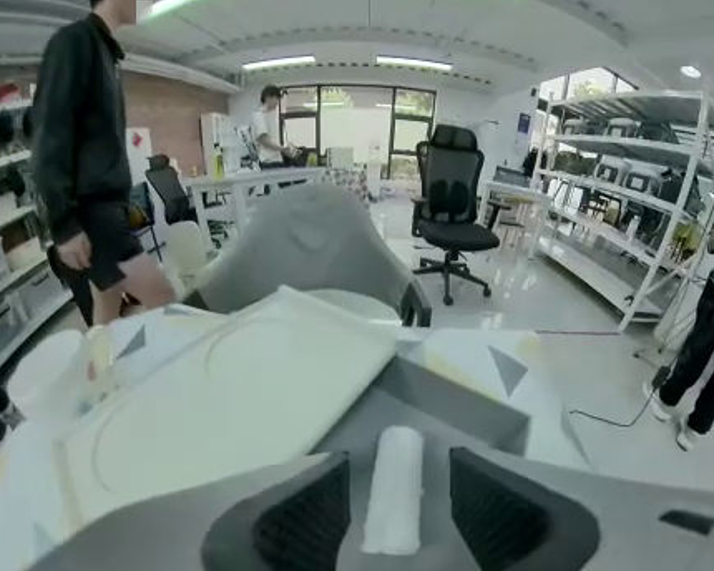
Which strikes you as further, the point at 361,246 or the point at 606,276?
the point at 606,276

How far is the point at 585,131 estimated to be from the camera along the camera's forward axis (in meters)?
1.880

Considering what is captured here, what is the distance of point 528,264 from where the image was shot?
239.8 cm

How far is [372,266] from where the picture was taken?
63.5cm

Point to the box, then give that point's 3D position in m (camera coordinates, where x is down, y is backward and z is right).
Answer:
(450, 404), at (0.101, -0.187, 0.079)

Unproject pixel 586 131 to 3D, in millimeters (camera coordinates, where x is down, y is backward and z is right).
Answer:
(-1770, -1851, 2300)

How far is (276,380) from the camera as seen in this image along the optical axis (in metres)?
0.171

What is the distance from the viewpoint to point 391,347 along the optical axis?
0.194m

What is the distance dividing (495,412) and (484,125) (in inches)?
256.60

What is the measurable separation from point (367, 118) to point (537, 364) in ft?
19.392

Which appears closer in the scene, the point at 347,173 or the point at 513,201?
the point at 513,201

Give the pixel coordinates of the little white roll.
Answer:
[397,488]

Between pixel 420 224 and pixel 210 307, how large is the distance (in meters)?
1.566

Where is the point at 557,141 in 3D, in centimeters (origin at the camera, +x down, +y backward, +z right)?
(-190.0, -237.6, 234.2)

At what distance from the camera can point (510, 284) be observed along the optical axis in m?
1.977

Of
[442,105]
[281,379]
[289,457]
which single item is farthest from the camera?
[442,105]

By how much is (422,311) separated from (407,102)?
5.759 metres

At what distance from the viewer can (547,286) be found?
196.3 centimetres

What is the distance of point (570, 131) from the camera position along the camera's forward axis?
210.3 centimetres
